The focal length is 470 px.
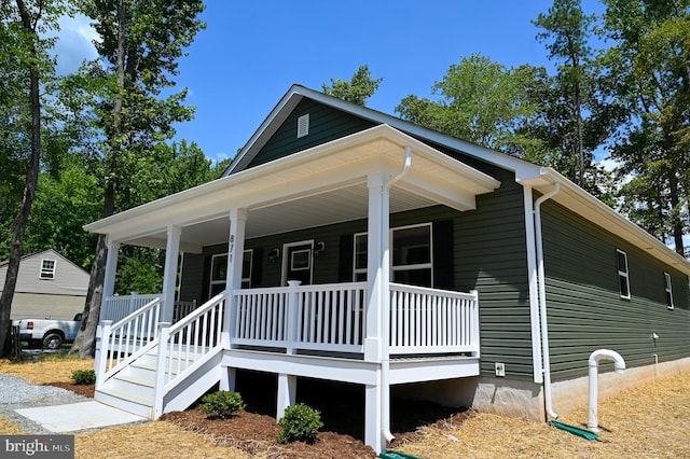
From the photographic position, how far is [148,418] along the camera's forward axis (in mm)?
6250

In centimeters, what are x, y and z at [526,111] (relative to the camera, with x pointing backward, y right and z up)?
(-2619, 1015, 660)

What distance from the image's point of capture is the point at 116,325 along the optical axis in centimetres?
779

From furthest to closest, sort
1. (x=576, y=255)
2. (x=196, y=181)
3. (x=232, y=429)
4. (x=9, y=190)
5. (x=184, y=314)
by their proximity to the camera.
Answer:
(x=196, y=181) → (x=9, y=190) → (x=184, y=314) → (x=576, y=255) → (x=232, y=429)

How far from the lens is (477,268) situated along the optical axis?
277 inches

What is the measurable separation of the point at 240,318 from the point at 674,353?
11946 mm

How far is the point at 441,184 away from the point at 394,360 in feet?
8.23

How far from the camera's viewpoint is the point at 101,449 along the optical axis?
483 centimetres

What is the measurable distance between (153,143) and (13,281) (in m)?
7.74

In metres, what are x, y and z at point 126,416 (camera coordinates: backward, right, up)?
(-6.40, -2.98, -2.56)

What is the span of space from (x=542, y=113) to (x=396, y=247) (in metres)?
23.5

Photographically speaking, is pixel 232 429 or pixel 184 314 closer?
pixel 232 429

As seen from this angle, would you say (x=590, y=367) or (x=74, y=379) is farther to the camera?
(x=74, y=379)

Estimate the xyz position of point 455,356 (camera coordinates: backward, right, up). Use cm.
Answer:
(-686, 162, -185)

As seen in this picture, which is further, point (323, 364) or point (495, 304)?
point (495, 304)

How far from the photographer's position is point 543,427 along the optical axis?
238 inches

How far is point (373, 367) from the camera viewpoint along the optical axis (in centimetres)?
517

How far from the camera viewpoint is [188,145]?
2852 centimetres

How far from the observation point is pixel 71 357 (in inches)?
531

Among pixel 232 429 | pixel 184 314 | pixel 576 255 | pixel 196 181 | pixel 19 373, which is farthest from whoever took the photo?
pixel 196 181

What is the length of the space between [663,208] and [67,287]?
31.3 meters

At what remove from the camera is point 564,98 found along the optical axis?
2689cm

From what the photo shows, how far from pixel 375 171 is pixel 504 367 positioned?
338 centimetres
